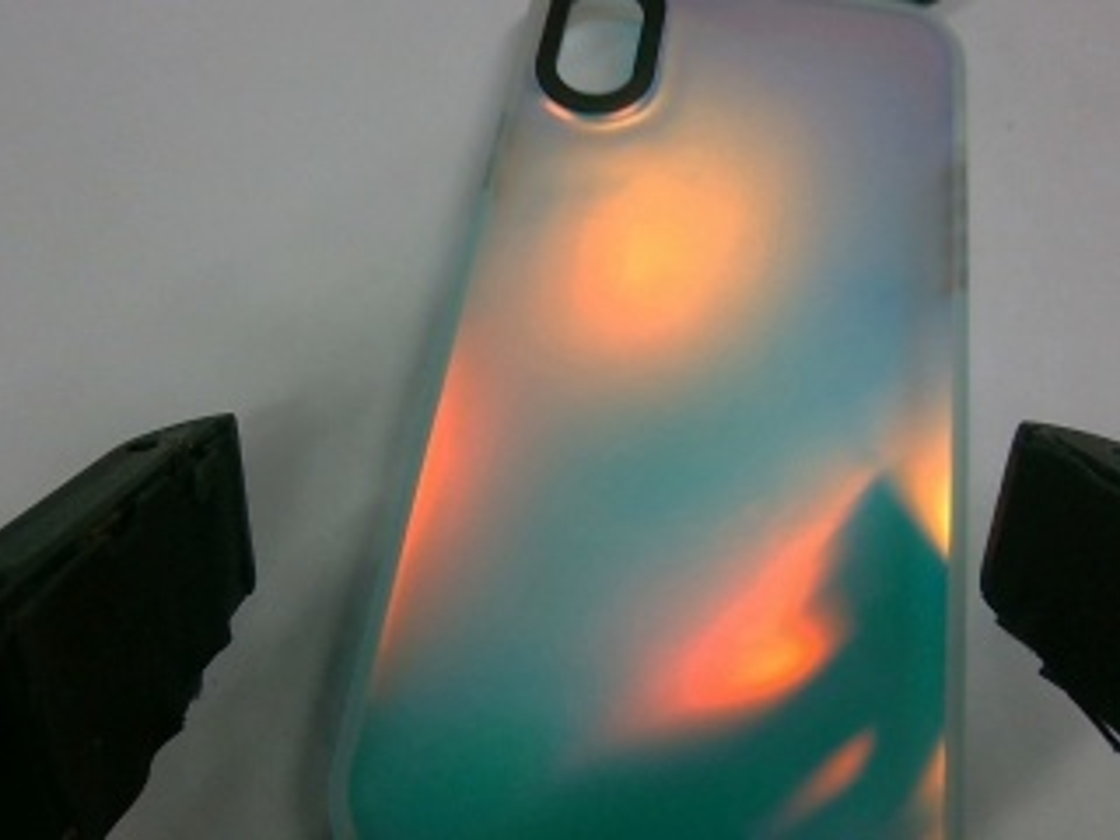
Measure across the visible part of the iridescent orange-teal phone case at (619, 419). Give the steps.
Physical size ~ 8.3 cm
Edges: (409, 417), (965, 424)
Size in the image = sqrt((965 - 409)**2 + (424 - 417)**2) = 556 px
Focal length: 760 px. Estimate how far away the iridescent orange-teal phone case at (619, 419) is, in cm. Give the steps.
Distance = focal length * physical size / size in the image = 760 * 8.3 / 556 = 11.3 cm
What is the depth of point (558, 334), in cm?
11.6
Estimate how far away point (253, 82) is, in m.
0.132
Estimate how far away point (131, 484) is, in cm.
6.9
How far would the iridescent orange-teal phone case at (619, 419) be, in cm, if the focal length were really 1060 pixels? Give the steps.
Distance = focal length * physical size / size in the image = 1060 * 8.3 / 556 = 15.8 cm
